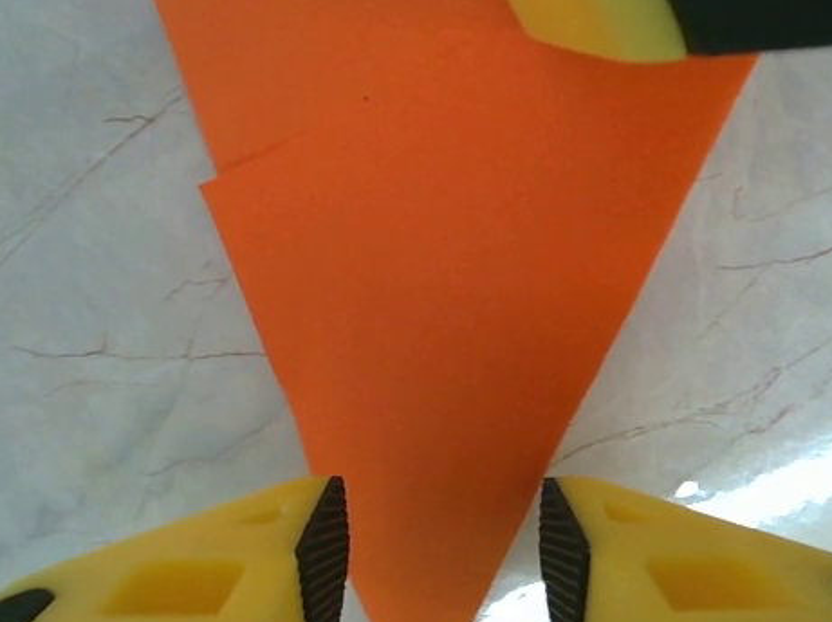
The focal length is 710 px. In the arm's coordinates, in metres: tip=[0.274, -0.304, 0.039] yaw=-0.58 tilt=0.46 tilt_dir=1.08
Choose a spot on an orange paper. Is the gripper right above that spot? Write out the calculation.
Orange paper: at (444, 197)
Where the gripper would land: (448, 464)
Offset right in the picture: about 0.000 m
Offset up in the picture: about 0.043 m
Picture right, in the arm's axes = (cos(yaw), sin(yaw)) = (cos(-0.58), sin(-0.58)) = (0.836, -0.548)
Picture up, in the arm's axes = (-sin(yaw), cos(yaw)) = (0.548, 0.836)
Move = offset right * picture right + offset up * picture up = 0.000 * (0.836, -0.548) + 0.043 * (0.548, 0.836) = (0.024, 0.036) m
New position = tip + move = (0.274, -0.304) + (0.024, 0.036) = (0.298, -0.268) m
Distance to move = sqrt(0.024^2 + 0.036^2) = 0.043 m
Lined up (within 0.02 m)? 0.043 >= 0.02, so no
